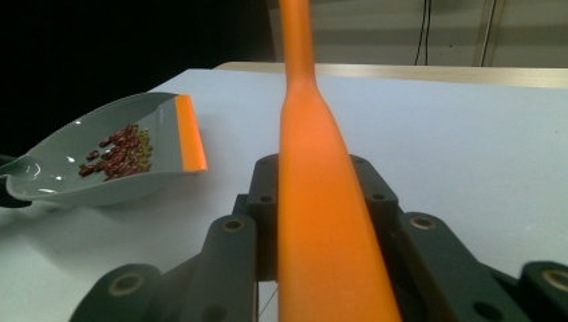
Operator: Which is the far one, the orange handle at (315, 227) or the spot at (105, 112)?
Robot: The spot at (105, 112).
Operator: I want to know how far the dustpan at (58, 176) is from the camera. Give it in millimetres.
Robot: 302mm.
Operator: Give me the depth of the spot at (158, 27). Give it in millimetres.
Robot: 1085mm.
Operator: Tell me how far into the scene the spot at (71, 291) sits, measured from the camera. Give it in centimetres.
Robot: 19.7cm.
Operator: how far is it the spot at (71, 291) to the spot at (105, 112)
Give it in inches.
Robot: 9.0in.
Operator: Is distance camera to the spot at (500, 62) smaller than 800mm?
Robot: No.
